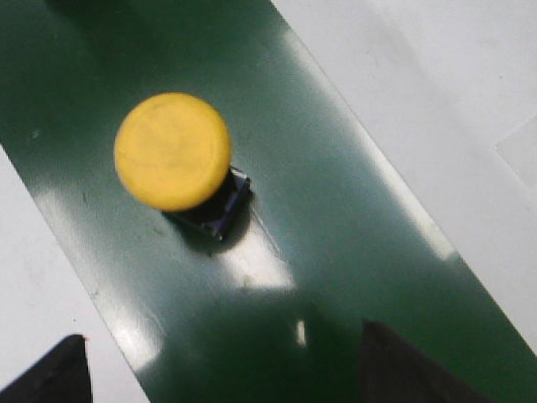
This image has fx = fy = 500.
What's the distance between the gripper's fingertips and the yellow button seen at column 172, row 142?
[A] 0.074 metres [B] 0.052 metres
[A] 0.074 metres
